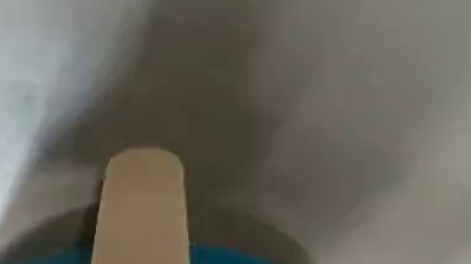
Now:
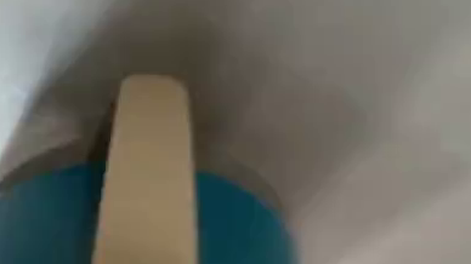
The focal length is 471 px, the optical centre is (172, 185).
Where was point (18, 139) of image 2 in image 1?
[14, 210]
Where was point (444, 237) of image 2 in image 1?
out of view
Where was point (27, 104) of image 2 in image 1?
[20, 175]
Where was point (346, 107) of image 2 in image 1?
[379, 160]
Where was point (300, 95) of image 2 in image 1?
[326, 151]
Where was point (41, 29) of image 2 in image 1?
[30, 98]
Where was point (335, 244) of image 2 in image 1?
out of view
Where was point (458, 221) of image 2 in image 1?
out of view
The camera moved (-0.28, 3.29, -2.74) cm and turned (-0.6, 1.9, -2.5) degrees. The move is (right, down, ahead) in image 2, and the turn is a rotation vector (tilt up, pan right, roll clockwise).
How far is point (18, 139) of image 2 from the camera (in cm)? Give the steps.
Match in image 1: (14, 210)
Lens distortion: small
Without the rotation = (14, 210) rotated by (0.6, -1.9, 2.5) degrees = (-4, 198)
Shift in y = 198 - 139 = 59 px
Pixels from centre = 198 - 185 = 13 px
Depth = (focal length * move down - pixels from centre * move ahead) / shift = (471 * 3.29 - 13 * (-2.74)) / 59 = (1549.59 - (-35.62)) / 59 = 1585.21 / 59 = 26.9 cm
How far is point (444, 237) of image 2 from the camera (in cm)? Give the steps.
Match in image 1: out of view, so can't triangulate
Depth by eye: about 33.0 cm
